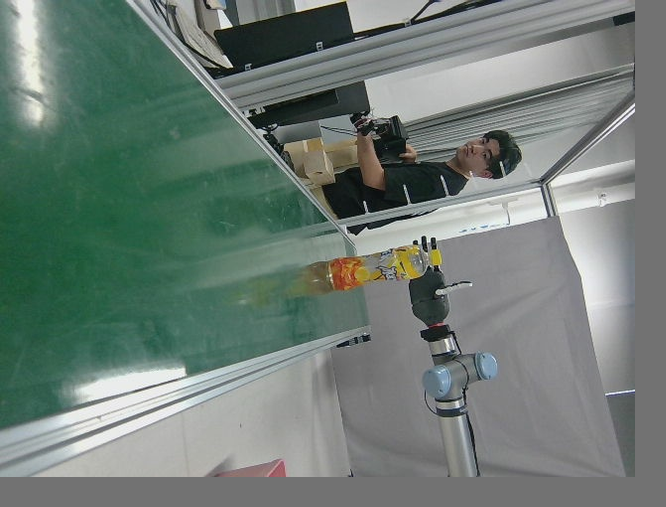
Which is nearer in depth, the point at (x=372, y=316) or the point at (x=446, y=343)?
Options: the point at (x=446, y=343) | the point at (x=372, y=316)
the point at (x=446, y=343)
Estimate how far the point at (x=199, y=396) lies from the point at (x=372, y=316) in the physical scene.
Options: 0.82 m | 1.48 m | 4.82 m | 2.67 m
1.48 m
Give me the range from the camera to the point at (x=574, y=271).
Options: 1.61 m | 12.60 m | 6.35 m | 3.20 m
1.61 m
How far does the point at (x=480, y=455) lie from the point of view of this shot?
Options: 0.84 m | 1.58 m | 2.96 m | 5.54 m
1.58 m
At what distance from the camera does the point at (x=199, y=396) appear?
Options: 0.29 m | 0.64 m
0.29 m
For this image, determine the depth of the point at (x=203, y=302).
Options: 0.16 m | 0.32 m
0.32 m
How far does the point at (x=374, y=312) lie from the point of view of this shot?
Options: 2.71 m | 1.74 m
1.74 m
